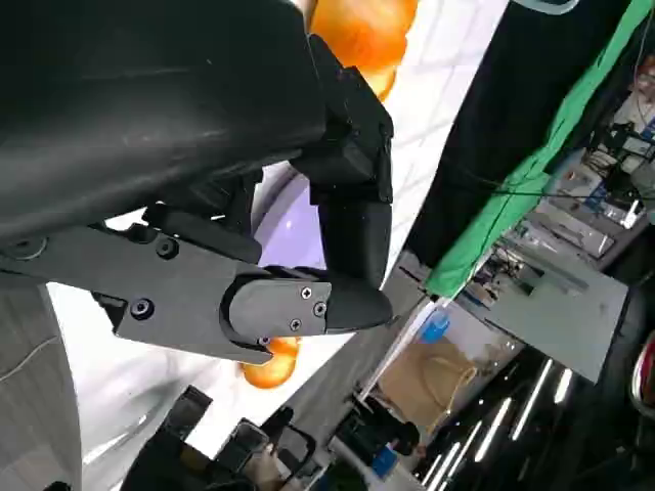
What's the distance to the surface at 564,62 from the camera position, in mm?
663mm
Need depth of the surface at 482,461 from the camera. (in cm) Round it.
413cm
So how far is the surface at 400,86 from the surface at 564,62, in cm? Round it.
46cm
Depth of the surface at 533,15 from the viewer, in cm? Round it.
64cm
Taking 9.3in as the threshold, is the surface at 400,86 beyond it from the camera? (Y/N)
Y
